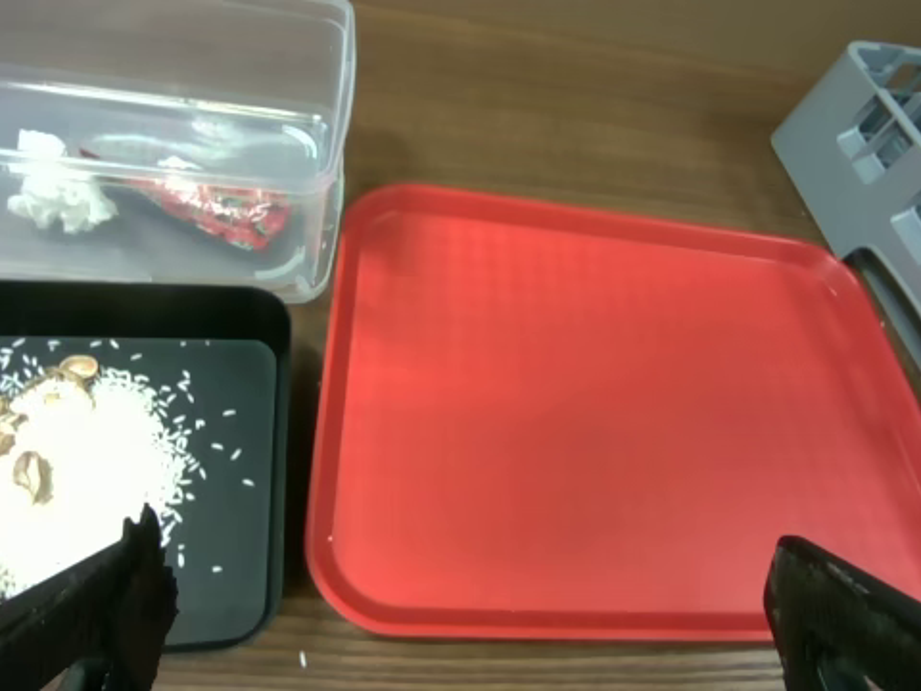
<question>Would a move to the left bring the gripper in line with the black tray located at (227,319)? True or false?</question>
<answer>True.</answer>
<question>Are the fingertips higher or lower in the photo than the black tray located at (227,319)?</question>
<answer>Lower.</answer>
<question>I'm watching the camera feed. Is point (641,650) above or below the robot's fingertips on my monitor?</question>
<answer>Below.</answer>
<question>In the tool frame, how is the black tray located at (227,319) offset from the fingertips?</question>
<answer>Left by 139 mm, down by 71 mm, forward by 257 mm.</answer>
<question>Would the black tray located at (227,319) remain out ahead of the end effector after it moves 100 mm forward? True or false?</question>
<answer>True.</answer>
